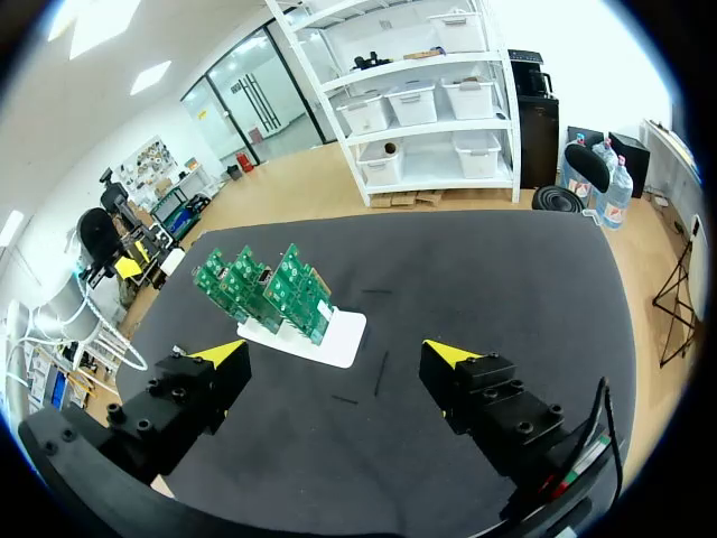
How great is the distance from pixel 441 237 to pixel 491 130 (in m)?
1.530

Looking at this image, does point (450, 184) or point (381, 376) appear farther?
point (450, 184)

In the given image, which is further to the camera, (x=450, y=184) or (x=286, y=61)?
(x=286, y=61)

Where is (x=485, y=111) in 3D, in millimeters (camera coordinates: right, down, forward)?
(800, -838, 948)

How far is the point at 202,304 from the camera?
0.494 m

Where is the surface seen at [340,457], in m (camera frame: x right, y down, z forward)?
(-0.003, 0.222, 0.198)

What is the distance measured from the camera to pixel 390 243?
0.398 metres

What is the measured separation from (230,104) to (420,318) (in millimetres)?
4547

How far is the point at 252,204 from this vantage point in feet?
9.309

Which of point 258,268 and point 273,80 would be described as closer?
point 258,268

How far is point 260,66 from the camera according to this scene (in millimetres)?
2503

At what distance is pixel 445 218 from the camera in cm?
39.0

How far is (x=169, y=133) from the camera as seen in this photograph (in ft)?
10.514

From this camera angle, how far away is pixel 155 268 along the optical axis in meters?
2.616

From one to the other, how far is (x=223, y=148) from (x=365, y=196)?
3999mm

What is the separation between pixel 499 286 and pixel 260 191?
10.688 feet

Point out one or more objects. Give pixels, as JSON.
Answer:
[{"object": "boards", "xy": [263, 290]}]

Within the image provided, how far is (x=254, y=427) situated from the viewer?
0.830 feet
